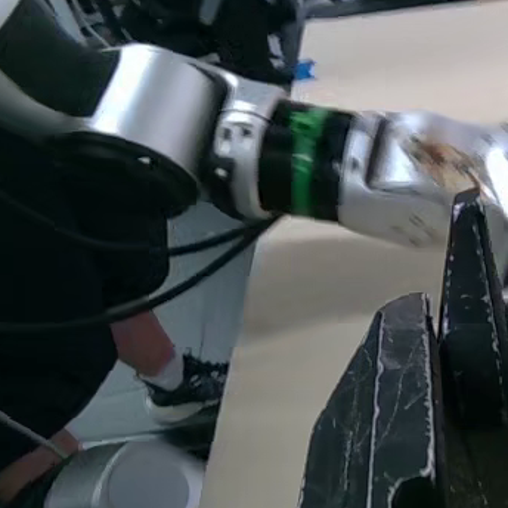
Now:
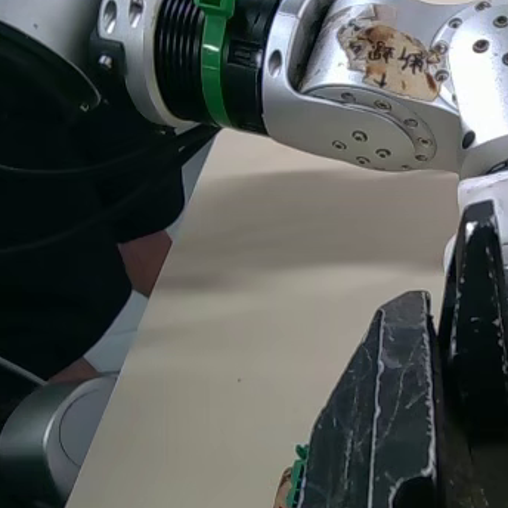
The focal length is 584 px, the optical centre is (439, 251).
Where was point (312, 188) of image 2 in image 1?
[361, 264]
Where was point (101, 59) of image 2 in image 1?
[216, 171]
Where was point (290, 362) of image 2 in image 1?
hidden
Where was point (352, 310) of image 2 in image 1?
hidden
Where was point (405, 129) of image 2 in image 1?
hidden
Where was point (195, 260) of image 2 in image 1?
[269, 329]
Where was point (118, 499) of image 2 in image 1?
out of view
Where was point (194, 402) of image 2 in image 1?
[294, 451]
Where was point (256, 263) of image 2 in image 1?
[324, 331]
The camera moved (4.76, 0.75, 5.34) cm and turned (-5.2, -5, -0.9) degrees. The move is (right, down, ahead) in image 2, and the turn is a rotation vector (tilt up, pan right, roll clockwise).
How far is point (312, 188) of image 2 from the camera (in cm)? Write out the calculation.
In image 1: (361, 264)
Lens distortion: small
Corrected for the turn = (361, 264) rotated by (5.2, 5, 0.9) degrees = (413, 210)
Disparity in x = 413 - 312 = 101 px
Pixels from centre = 413 - 439 = -26 px
Depth = (focal length * move right - pixels from centre * move ahead) / disparity = (584 * 4.76 - (-26) * 5.34) / 101 = (2779.84 - (-138.84)) / 101 = 2918.68 / 101 = 28.9 cm
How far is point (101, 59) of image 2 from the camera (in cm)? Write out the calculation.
In image 1: (216, 171)
Lens distortion: too large to triangulate
Estimated depth: about 20.9 cm
